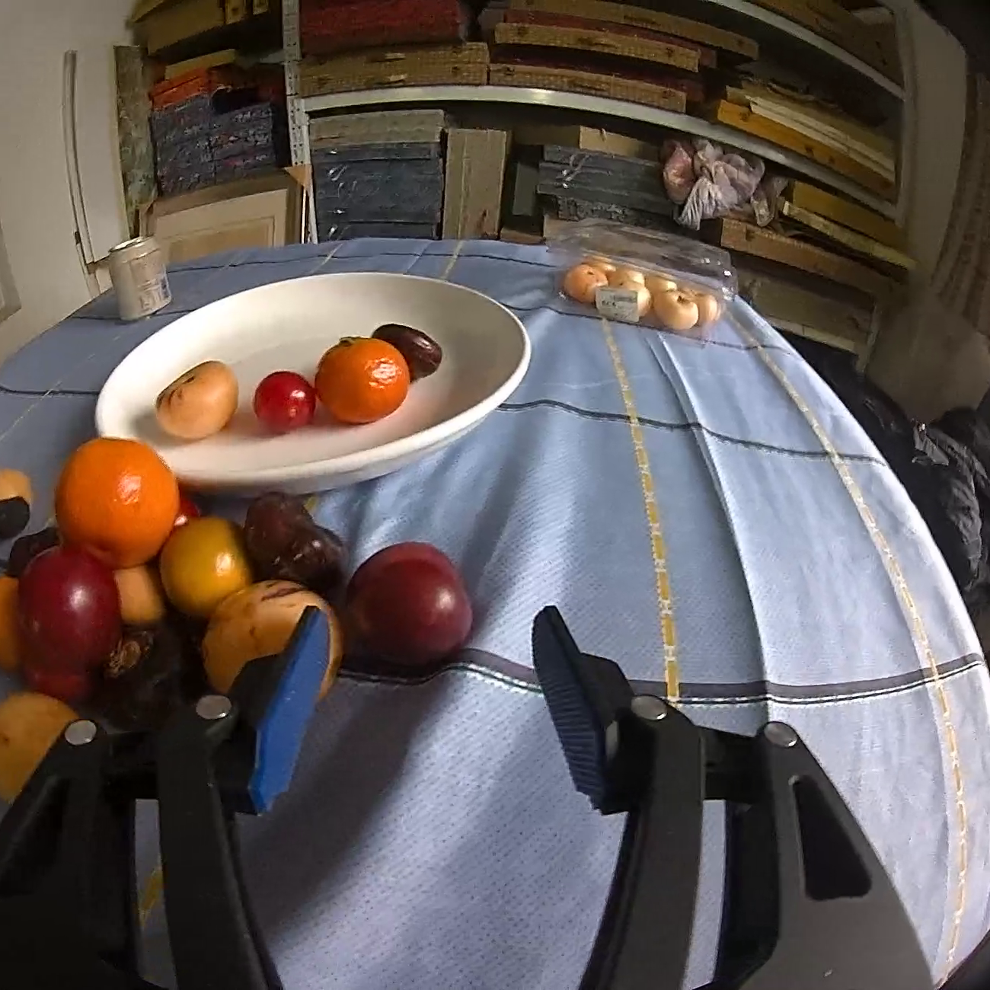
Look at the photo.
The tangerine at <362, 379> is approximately 4.6 cm in width.
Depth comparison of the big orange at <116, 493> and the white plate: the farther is the white plate.
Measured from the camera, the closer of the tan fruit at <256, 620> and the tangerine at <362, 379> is the tan fruit.
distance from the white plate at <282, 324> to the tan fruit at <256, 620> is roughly 27.3 cm
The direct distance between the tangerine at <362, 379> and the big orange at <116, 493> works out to 12.3 cm.
